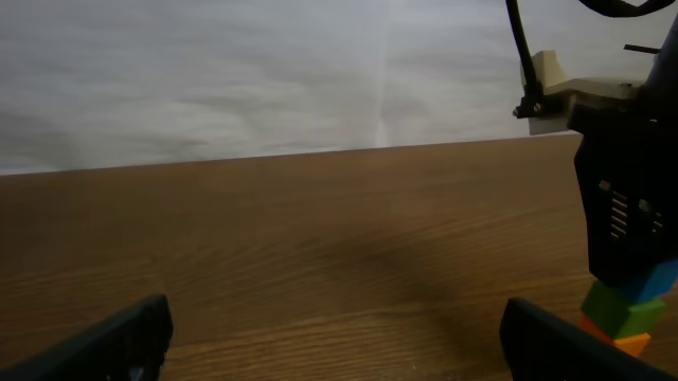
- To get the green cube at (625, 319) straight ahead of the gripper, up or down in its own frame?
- Down
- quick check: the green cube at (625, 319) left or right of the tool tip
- Right
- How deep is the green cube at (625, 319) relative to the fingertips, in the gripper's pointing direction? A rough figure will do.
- Approx. 10 centimeters
